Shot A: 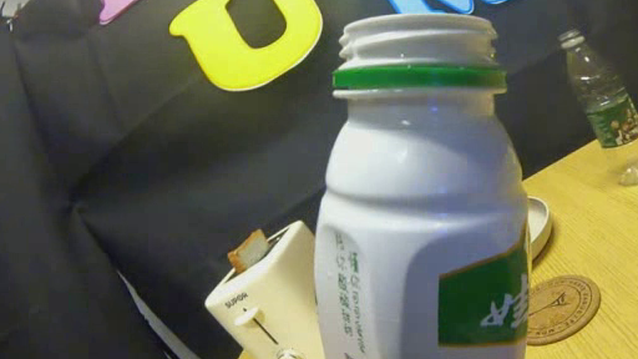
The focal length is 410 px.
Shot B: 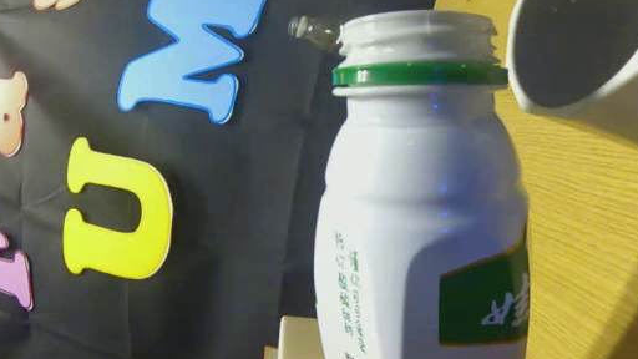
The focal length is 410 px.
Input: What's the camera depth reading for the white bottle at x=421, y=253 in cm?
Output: approx. 7.8 cm
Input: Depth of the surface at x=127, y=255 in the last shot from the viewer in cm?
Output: approx. 81.5 cm
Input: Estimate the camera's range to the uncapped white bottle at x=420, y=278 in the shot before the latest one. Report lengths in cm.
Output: approx. 7.9 cm
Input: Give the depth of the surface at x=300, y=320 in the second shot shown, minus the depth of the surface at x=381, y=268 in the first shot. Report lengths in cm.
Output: 49.1 cm
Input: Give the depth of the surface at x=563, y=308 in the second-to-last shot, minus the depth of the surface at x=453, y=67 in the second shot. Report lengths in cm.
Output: 22.4 cm
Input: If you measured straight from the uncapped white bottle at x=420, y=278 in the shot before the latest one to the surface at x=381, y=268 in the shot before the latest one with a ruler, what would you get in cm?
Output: approx. 0.8 cm
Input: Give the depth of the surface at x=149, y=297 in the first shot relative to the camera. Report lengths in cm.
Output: approx. 86.8 cm
